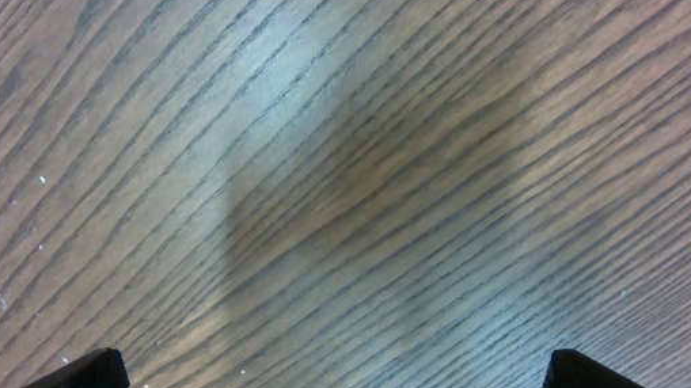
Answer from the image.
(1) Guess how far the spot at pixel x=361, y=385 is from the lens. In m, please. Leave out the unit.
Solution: 0.194
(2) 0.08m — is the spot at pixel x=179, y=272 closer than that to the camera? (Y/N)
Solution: N
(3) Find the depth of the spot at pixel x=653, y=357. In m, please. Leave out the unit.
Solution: 0.191
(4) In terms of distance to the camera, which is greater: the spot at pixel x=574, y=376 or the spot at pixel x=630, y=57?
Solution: spot at pixel x=630, y=57
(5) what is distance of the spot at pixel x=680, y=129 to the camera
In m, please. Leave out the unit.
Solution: 0.173
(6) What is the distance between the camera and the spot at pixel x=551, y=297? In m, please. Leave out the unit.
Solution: 0.186
